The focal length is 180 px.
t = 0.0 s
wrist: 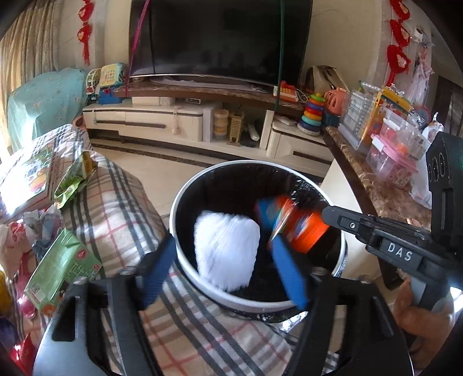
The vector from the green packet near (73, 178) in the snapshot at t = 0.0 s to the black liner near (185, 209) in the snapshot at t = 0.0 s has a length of 19 cm.
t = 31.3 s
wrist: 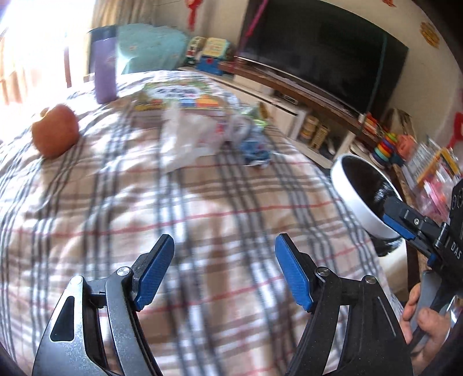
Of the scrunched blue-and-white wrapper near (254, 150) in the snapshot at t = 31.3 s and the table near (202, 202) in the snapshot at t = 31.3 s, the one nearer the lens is the table.
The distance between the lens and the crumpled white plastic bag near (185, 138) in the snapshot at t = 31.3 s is 19 cm.
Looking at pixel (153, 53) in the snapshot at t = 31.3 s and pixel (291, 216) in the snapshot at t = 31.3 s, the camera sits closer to pixel (291, 216) in the snapshot at t = 31.3 s.
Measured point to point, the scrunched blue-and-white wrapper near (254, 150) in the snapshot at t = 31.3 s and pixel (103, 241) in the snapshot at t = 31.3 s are 20 cm apart.
